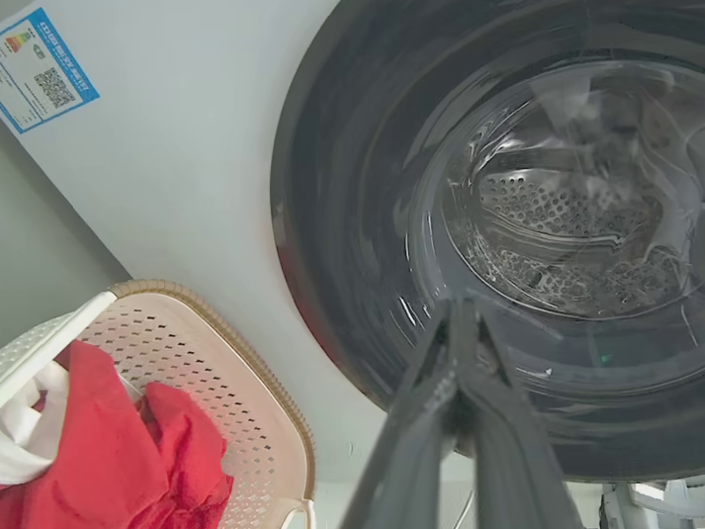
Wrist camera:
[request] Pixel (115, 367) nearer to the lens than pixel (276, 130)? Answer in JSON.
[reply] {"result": false}
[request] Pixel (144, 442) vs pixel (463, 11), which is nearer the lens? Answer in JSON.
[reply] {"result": "pixel (463, 11)"}
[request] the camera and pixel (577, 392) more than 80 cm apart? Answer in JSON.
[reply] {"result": false}
